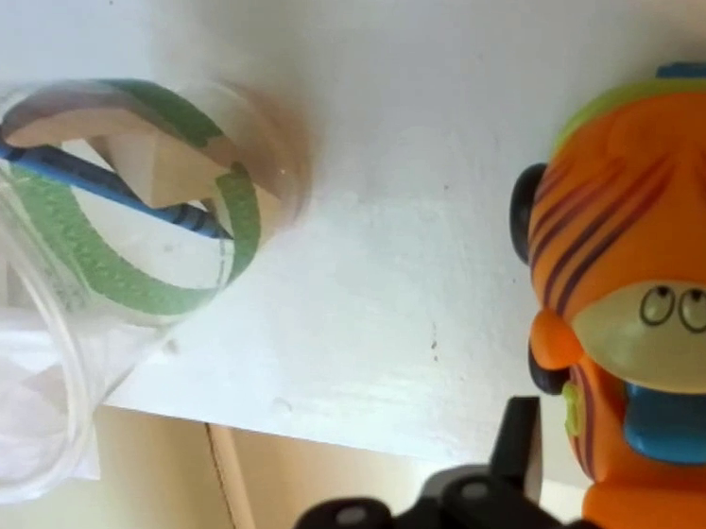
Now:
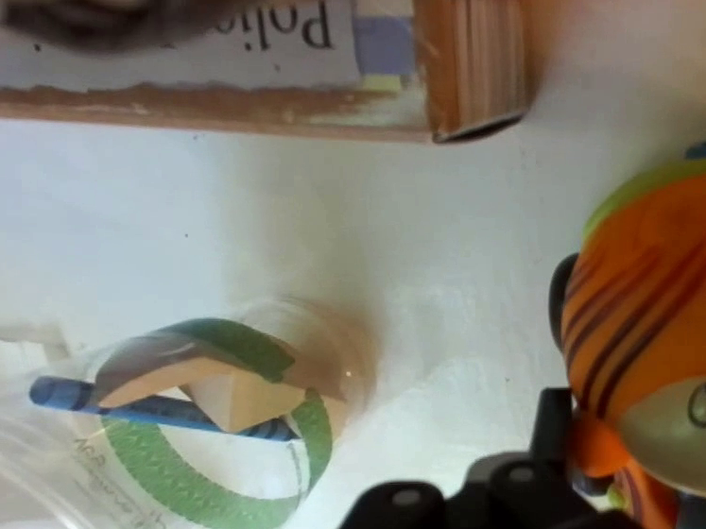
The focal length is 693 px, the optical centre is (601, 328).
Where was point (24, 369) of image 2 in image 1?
out of view
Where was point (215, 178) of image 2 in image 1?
out of view
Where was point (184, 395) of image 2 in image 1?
[104, 161]
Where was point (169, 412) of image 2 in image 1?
[87, 175]
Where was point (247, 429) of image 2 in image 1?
[170, 209]
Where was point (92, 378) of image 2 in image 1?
[1, 117]
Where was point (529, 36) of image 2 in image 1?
out of view
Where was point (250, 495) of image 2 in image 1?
[176, 283]
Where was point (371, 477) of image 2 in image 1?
[305, 288]
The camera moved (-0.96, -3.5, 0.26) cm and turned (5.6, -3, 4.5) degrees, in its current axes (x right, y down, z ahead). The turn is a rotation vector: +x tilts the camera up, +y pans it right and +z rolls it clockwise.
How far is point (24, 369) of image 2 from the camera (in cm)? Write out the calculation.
In image 1: out of view, so can't triangulate
Estimated depth ≈ 25.7 cm
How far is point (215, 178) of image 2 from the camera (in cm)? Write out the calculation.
In image 1: out of view, so can't triangulate
Estimated depth ≈ 21.1 cm
